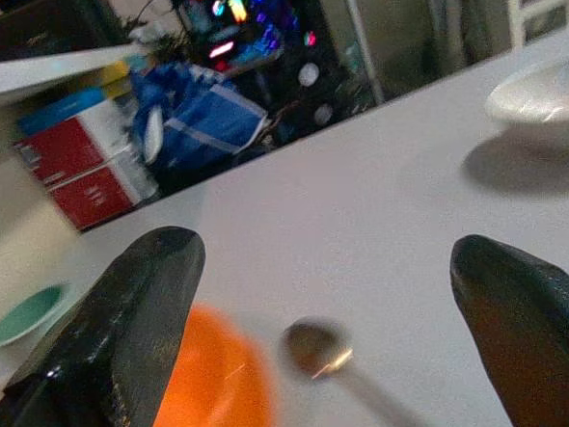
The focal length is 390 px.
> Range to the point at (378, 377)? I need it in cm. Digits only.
25.5
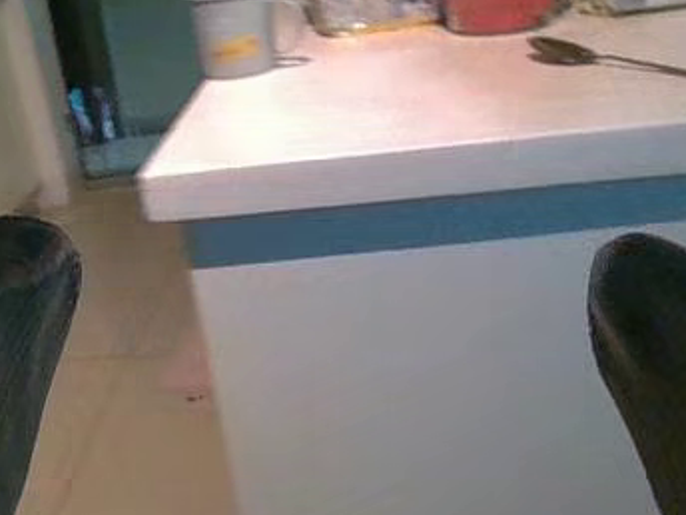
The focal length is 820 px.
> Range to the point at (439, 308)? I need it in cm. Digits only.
57.3
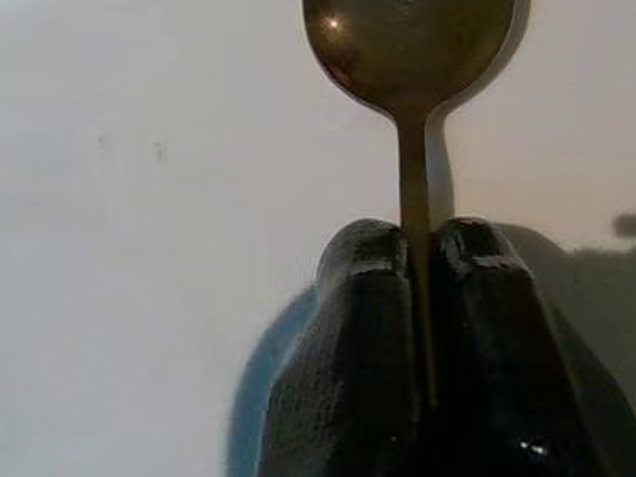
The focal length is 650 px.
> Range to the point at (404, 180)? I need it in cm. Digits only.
11.0
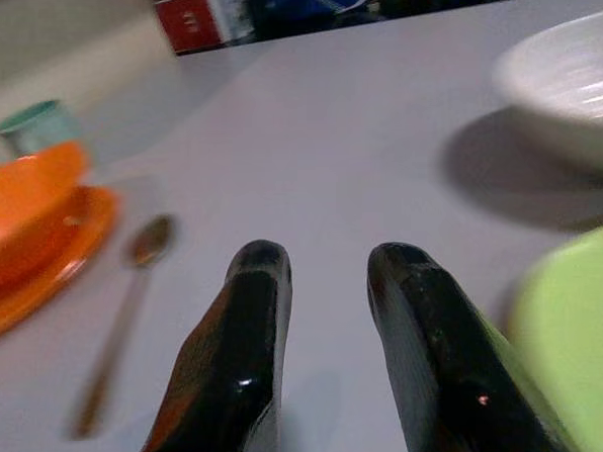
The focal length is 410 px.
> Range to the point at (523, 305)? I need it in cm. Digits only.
18.1
